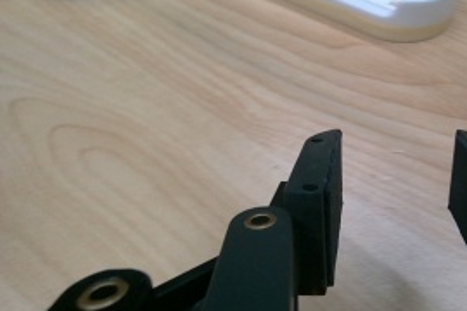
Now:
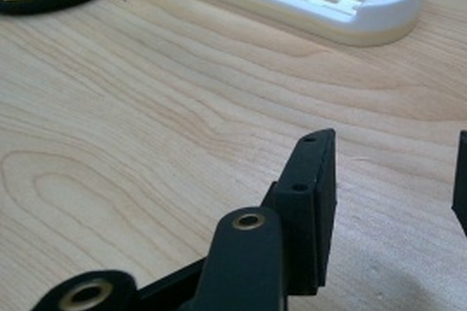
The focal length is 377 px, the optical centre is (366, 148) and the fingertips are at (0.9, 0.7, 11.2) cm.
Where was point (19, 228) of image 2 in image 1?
[67, 199]
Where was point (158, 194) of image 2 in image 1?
[200, 174]
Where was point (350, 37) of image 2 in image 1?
[386, 31]
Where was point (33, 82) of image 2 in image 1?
[77, 58]
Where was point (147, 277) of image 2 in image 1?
[186, 257]
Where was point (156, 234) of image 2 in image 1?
[198, 212]
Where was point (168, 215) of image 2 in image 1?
[210, 194]
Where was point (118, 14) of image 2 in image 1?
out of view
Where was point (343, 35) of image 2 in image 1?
[380, 29]
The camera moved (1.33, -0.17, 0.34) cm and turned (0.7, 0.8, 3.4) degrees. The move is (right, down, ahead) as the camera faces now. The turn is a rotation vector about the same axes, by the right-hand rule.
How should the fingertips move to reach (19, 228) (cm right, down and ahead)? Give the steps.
Match in image 1: (67, 199)
Lens distortion: small
With the camera's turn undone = (67, 199) rotated by (-0.7, -0.8, -3.4) degrees = (61, 222)
Disparity in x = 61 - 19 = 42 px
Pixels from centre = 61 - 366 = -305 px
Depth = (focal length * move right - pixels from centre * move ahead) / disparity = (377 * 1.33 - (-305) * 0.34) / 42 = (501.41 - (-103.7)) / 42 = 605.11 / 42 = 14.4 cm
Right of the camera ≈ -13.4 cm
Down from the camera ≈ 3.1 cm
From the fingertips = (right, down, depth) - fingertips = (-13.4, 3.1, 14.4) - (0.9, 0.7, 11.2) = (-14.3, 2.4, 3.2) cm
Between the fingers? no
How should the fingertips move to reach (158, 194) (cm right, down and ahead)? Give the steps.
Match in image 1: (200, 174)
Lens distortion: small
With the camera's turn undone = (200, 174) rotated by (-0.7, -0.8, -3.4) degrees = (195, 189)
Disparity in x = 195 - 158 = 37 px
Pixels from centre = 195 - 366 = -171 px
Depth = (focal length * move right - pixels from centre * move ahead) / disparity = (377 * 1.33 - (-171) * 0.34) / 37 = (501.41 - (-58.14)) / 37 = 559.55 / 37 = 15.1 cm
Right of the camera = (x - centre x) * depth / focal length = (158 - 366) * 15.1 / 377 = -8.3 cm
Down from the camera = (y - centre y) * depth / focal length = (194 - 148) * 15.1 / 377 = 1.8 cm
From the fingertips = (right, down, depth) - fingertips = (-8.3, 1.8, 15.1) - (0.9, 0.7, 11.2) = (-9.2, 1.1, 3.9) cm
Between the fingers? no
